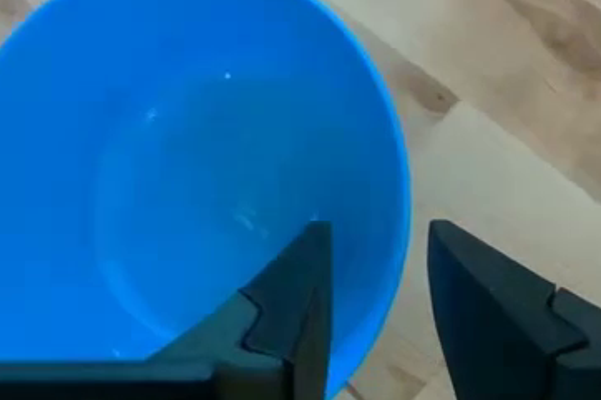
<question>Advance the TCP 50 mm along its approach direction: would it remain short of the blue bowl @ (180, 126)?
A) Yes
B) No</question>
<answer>A)</answer>
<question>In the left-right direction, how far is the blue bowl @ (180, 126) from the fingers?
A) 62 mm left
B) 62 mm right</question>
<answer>A)</answer>
